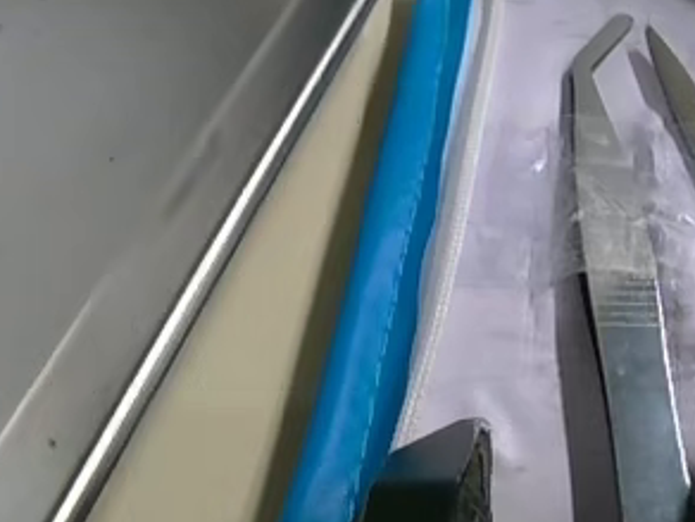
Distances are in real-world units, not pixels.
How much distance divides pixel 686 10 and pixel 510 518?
0.112m

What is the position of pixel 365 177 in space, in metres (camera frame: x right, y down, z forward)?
(0.003, -0.013, 0.154)

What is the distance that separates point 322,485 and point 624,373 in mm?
39

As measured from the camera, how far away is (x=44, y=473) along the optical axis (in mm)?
106

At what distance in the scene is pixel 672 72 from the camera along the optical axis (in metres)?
0.156

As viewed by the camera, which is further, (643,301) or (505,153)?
(505,153)

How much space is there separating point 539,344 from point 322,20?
0.069 m

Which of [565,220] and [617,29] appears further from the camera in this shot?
[617,29]

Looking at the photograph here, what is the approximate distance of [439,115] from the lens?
0.152 meters

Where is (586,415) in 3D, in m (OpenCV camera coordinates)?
(0.029, 0.019, 0.110)

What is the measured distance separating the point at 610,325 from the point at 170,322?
0.178ft

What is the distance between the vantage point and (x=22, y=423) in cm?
11.4

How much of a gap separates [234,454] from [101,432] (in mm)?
17

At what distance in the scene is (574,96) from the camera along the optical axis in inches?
6.05

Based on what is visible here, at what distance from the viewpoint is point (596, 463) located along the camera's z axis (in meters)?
0.105

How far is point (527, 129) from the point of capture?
0.149m

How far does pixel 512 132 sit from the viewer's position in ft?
0.487

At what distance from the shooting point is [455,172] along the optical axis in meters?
0.142

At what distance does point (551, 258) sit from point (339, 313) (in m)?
0.030

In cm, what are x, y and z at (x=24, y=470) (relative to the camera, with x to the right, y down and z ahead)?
(-3.5, 2.3, 10.8)
